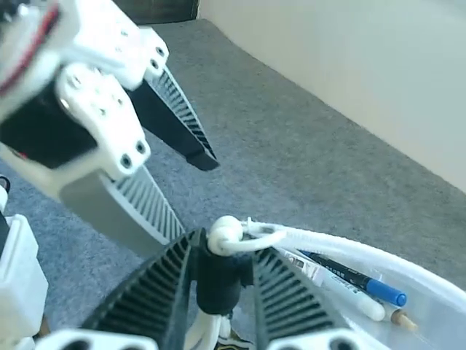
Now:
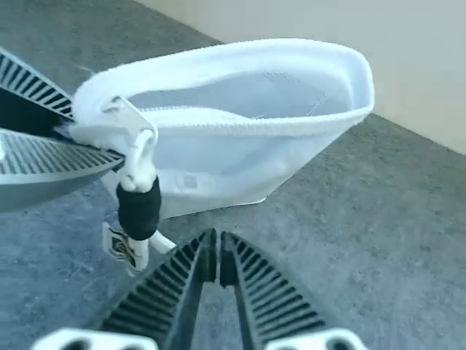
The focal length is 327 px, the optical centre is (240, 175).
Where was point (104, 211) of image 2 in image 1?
hidden
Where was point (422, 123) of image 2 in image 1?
out of view
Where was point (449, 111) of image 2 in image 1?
out of view
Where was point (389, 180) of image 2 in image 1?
out of view
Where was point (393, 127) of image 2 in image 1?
out of view
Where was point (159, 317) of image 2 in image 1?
on the gripper
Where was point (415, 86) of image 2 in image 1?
out of view
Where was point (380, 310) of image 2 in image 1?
out of view
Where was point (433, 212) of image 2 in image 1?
out of view
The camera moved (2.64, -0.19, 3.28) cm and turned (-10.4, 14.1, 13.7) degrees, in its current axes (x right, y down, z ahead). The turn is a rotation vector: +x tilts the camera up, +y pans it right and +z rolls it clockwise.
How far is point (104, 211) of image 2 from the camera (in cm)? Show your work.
Match in image 1: hidden, so can't triangulate
Estimated depth ≈ 29.1 cm
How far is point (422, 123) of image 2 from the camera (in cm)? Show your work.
Match in image 1: out of view, so can't triangulate
Estimated depth ≈ 45.3 cm
